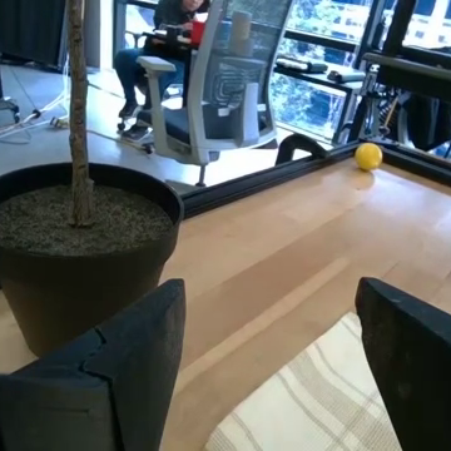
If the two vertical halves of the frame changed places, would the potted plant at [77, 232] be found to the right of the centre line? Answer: yes
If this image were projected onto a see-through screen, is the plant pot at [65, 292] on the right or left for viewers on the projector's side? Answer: left
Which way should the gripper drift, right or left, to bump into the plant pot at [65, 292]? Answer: left
